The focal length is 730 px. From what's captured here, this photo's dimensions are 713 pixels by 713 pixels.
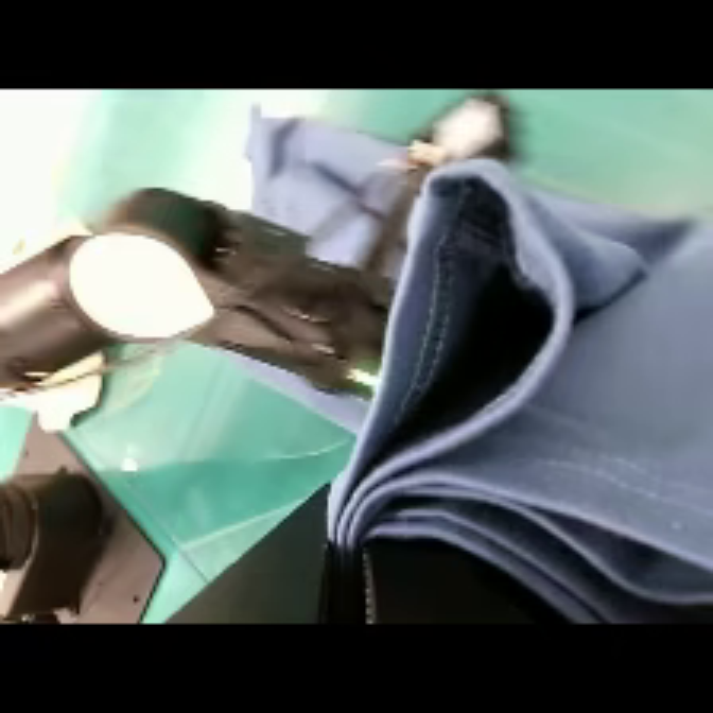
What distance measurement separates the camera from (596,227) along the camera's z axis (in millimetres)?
406

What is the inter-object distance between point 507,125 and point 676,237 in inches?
5.30

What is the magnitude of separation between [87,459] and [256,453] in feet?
0.842

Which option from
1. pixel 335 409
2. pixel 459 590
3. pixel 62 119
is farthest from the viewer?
pixel 62 119

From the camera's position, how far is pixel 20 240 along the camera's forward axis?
862 mm

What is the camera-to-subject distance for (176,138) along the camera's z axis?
675 mm

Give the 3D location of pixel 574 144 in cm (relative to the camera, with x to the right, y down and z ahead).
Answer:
(15.7, -14.9, 43.4)

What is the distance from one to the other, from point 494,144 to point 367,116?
0.370 ft

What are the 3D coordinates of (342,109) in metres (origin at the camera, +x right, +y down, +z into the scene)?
(0.025, -0.216, 0.549)

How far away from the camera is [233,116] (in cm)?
62.6

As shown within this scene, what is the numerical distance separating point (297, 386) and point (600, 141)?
0.273 metres

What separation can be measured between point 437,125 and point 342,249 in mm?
106

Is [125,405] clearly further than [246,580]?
Yes

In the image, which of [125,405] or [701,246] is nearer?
[701,246]

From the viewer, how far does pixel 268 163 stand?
585 millimetres

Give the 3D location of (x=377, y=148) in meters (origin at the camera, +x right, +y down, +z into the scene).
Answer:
(0.048, -0.176, 0.518)

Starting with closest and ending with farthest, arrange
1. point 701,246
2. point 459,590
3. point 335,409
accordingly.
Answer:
point 459,590, point 701,246, point 335,409

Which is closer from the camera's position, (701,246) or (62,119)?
(701,246)

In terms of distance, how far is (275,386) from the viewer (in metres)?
0.594

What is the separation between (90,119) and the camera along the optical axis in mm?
765

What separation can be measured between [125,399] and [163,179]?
21.7cm

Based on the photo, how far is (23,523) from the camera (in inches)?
27.27

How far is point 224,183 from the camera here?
2.079 feet
